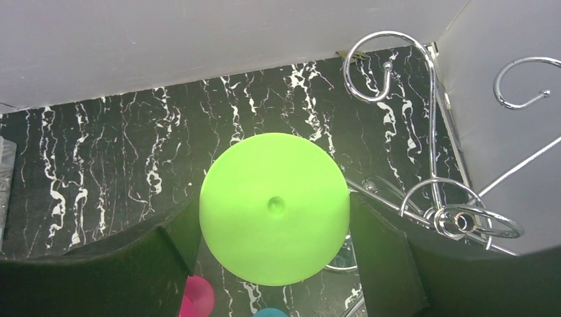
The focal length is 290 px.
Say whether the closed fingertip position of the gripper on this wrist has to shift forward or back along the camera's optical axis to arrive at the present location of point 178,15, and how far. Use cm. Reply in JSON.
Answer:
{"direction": "forward", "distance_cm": 24.6}

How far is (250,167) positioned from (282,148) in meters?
0.02

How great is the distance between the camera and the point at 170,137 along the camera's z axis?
52.0cm

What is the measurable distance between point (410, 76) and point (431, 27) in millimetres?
93

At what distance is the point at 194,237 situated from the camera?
125mm

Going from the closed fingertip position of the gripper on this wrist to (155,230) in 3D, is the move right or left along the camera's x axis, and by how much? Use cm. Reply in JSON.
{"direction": "left", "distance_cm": 3.8}

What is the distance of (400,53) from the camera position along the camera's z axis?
1.834ft

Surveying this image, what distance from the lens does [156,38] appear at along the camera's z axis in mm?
428

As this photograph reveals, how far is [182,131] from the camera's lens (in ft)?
1.72

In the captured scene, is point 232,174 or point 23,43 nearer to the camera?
point 232,174

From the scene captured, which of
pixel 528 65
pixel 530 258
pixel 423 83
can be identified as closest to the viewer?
pixel 530 258

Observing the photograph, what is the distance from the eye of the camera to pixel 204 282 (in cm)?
46.2

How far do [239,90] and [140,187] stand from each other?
0.25m

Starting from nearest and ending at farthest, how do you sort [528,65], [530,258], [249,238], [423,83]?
[530,258]
[249,238]
[528,65]
[423,83]

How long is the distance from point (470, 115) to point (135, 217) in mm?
623

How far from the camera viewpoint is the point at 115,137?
0.52 m

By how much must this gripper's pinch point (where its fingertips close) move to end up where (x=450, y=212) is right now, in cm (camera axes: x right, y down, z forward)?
(9.8, 1.0, 1.3)

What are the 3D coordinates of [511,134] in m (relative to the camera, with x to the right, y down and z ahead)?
(0.350, -0.041, 0.431)

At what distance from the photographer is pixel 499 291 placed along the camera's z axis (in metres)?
0.05

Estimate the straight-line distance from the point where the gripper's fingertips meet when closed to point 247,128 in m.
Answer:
0.39

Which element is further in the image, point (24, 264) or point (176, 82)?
point (176, 82)

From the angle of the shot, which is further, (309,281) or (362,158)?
(362,158)

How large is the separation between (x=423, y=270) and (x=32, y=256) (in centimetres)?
61.7

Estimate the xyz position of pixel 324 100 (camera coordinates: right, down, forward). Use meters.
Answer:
(0.081, -0.114, 0.536)

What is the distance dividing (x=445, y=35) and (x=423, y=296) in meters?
0.61

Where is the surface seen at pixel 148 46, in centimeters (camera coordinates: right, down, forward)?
(-20.5, -17.8, 44.1)

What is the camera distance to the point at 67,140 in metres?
0.52
